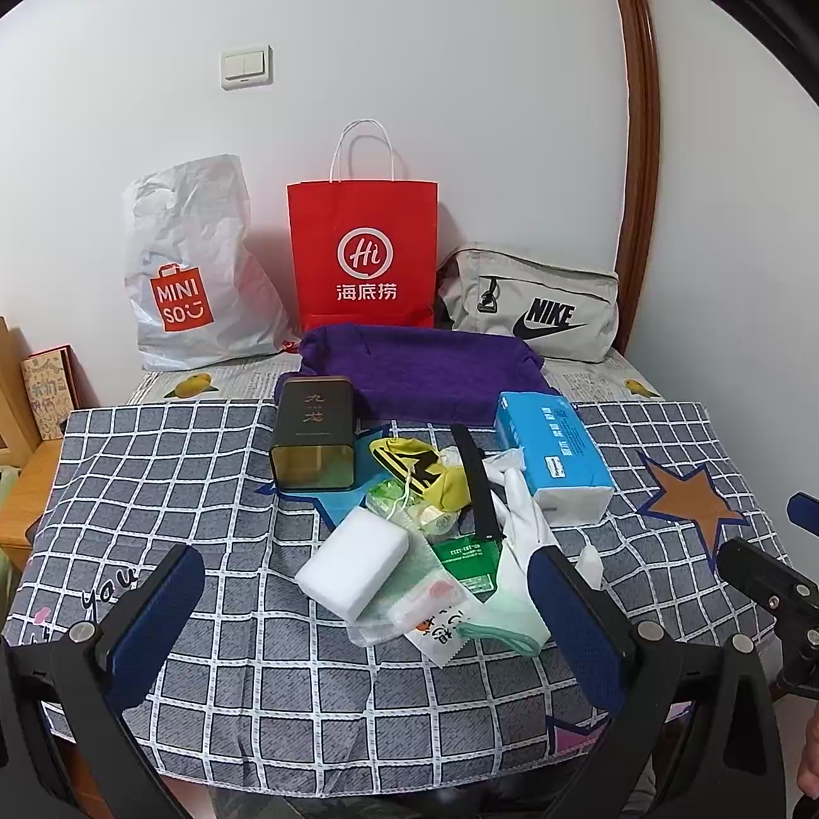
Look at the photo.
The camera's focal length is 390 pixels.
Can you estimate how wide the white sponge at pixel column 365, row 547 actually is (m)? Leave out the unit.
0.054
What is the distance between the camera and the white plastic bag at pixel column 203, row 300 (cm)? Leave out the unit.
49.1
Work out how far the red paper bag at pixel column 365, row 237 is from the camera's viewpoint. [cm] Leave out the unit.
53.6
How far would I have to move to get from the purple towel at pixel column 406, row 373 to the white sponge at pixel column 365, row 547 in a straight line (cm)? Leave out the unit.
32.9
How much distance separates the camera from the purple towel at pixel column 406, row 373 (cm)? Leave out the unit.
55.6
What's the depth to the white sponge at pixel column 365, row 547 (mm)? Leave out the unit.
283
